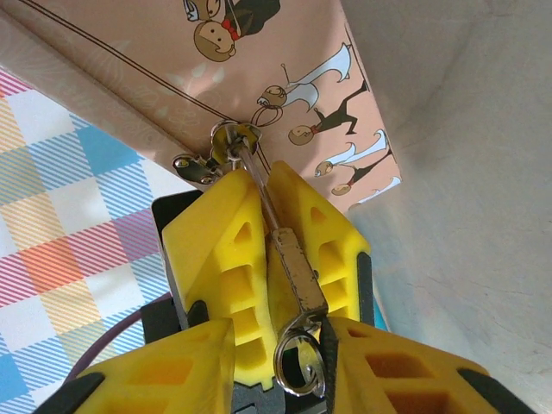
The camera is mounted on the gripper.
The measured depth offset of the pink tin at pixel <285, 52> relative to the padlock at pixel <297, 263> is 2.5 centimeters.
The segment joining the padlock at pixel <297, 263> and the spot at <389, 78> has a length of 16.6 centimeters.
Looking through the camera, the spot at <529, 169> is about 13.8 centimeters away.
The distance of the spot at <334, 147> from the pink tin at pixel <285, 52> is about 5.4 centimeters.
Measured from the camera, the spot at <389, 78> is 20.9 centimeters away.
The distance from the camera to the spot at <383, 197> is 27.4 centimeters.
